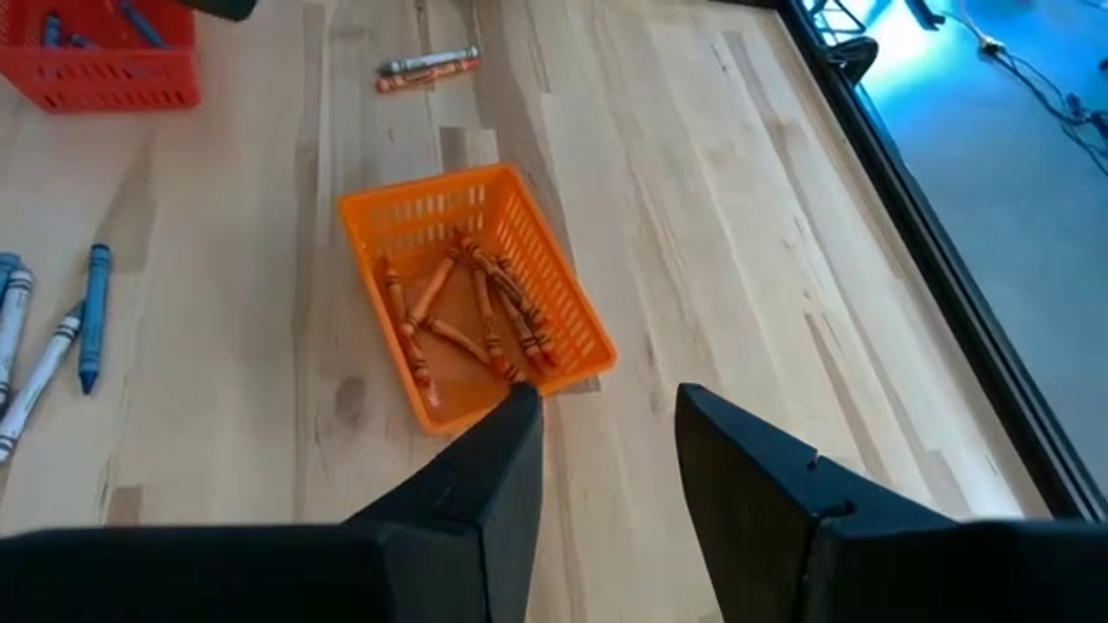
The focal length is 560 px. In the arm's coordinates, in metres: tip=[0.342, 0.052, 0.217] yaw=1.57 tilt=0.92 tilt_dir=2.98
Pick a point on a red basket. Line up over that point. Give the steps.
Red basket: pixel (125, 75)
Spot straight below the gripper: (497, 562)
Gap right in the image: about -0.261 m
Gap up in the image: about 0.269 m
Image right, in the arm's axes = (cos(yaw), sin(yaw)) = (cos(1.57), sin(1.57)) = (0.001, 1.000)
Image up, in the arm's axes = (-sin(yaw), cos(yaw)) = (-1.000, 0.001)
Move = gap right * image right + gap up * image up = -0.261 * (0.001, 1.000) + 0.269 * (-1.000, 0.001) = (-0.269, -0.261) m
Target = tip + move = (0.342, 0.052) + (-0.269, -0.261) = (0.073, -0.209) m
Distance to move = sqrt((-0.269)^2 + (-0.261)^2) = 0.375 m
Already lined up (within 0.02 m)? 0.375 >= 0.02, so no
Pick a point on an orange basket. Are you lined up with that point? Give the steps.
Orange basket: pixel (402, 218)
Spot straight below the gripper: (497, 562)
Gap right in the image: about -0.077 m
Gap up in the image: about 0.191 m
Image right, in the arm's axes = (cos(yaw), sin(yaw)) = (cos(1.57), sin(1.57)) = (0.001, 1.000)
Image up, in the arm's axes = (-sin(yaw), cos(yaw)) = (-1.000, 0.001)
Move = gap right * image right + gap up * image up = -0.077 * (0.001, 1.000) + 0.191 * (-1.000, 0.001) = (-0.191, -0.077) m
Target = tip + move = (0.342, 0.052) + (-0.191, -0.077) = (0.151, -0.025) m
Distance to move = sqrt((-0.191)^2 + (-0.077)^2) = 0.206 m
Lined up (within 0.02 m)? 0.206 >= 0.02, so no
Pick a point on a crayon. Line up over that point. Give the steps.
Crayon: pixel (12, 424)
Spot straight below the gripper: (497, 562)
Gap right in the image: about -0.243 m
Gap up in the image: about 0.052 m
Image right, in the arm's axes = (cos(yaw), sin(yaw)) = (cos(1.57), sin(1.57)) = (0.001, 1.000)
Image up, in the arm's axes = (-sin(yaw), cos(yaw)) = (-1.000, 0.001)
Move = gap right * image right + gap up * image up = -0.243 * (0.001, 1.000) + 0.052 * (-1.000, 0.001) = (-0.052, -0.243) m
Target = tip + move = (0.342, 0.052) + (-0.052, -0.243) = (0.290, -0.191) m
Distance to move = sqrt((-0.052)^2 + (-0.243)^2) = 0.249 m
Already lined up (within 0.02 m)? 0.249 >= 0.02, so no
